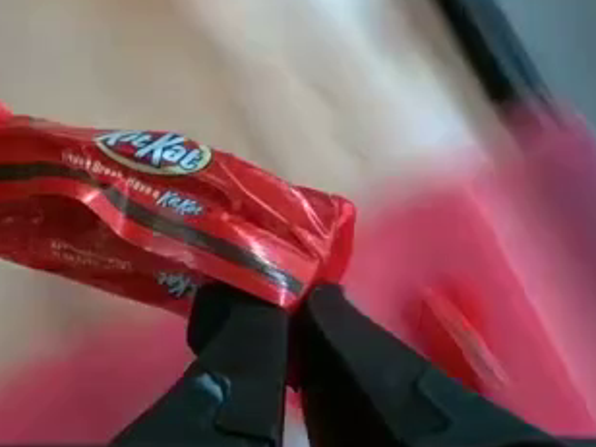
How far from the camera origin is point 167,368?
225mm

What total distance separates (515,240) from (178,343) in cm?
16.3

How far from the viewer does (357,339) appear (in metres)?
0.083

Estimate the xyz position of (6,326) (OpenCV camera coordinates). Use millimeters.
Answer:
(-100, 35, 207)

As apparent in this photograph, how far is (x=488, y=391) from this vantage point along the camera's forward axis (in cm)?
25.3

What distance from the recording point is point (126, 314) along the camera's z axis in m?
0.225

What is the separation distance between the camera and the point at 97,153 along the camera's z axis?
0.327 feet

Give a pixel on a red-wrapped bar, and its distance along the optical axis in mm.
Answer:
(119, 206), 99 mm

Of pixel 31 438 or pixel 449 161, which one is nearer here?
pixel 31 438

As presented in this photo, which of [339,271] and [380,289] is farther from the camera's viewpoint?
[380,289]

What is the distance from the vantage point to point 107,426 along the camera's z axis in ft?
0.693

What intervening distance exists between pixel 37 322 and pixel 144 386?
4.3 cm

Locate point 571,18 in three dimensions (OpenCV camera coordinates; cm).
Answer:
(73.8, -55.8, 176.2)

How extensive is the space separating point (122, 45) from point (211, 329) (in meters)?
0.188

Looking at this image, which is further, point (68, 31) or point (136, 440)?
point (68, 31)

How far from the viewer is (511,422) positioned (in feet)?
0.212

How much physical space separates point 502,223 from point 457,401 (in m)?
0.244

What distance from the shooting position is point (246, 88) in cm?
27.2
